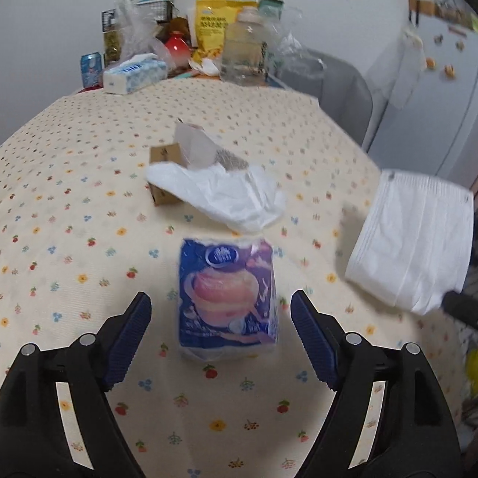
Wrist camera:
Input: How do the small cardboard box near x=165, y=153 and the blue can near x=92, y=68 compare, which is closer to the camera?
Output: the small cardboard box
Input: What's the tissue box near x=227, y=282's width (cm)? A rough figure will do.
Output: roughly 5 centimeters
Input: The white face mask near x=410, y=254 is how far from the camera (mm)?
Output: roughly 117 millimeters
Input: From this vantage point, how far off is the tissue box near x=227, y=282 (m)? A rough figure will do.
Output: roughly 0.12 meters
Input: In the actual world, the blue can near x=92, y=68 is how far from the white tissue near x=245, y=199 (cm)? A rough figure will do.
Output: roughly 64 centimeters
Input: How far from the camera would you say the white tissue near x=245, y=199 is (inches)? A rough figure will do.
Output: roughly 6 inches
